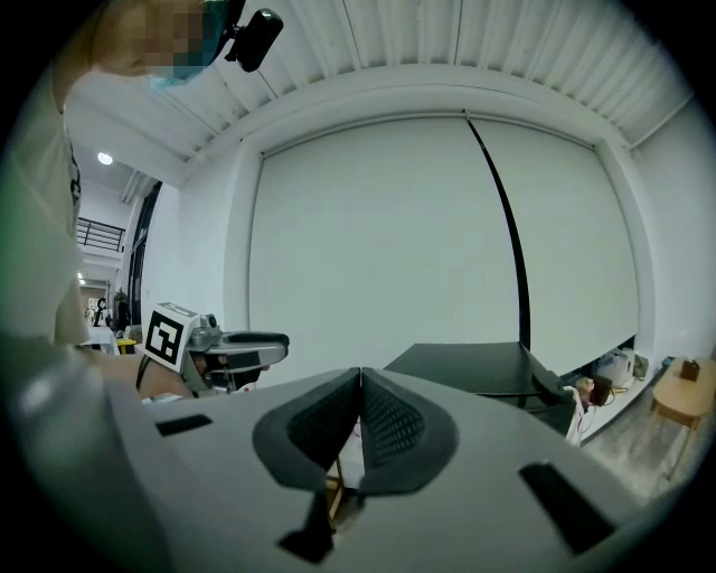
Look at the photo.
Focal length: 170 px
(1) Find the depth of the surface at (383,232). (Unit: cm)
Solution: The depth is 93.6 cm.
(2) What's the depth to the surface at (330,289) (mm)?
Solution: That's 969 mm.
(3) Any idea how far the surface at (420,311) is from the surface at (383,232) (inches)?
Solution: Somewhere around 19.2 in.
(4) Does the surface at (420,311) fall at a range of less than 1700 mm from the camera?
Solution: Yes.
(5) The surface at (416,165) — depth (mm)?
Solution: Roughly 930 mm.
